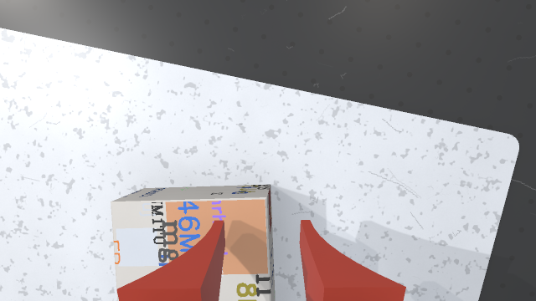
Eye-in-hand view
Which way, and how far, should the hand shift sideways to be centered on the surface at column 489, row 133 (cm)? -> 14 centimeters to the right.
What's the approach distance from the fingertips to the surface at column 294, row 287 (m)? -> 0.03 meters.
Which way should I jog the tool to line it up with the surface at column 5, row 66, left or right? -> Left.
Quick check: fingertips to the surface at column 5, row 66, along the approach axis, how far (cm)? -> 8 centimeters.
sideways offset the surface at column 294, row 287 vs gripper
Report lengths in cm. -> 2 centimeters to the right.
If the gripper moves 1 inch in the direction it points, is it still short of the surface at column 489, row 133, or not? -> Yes.
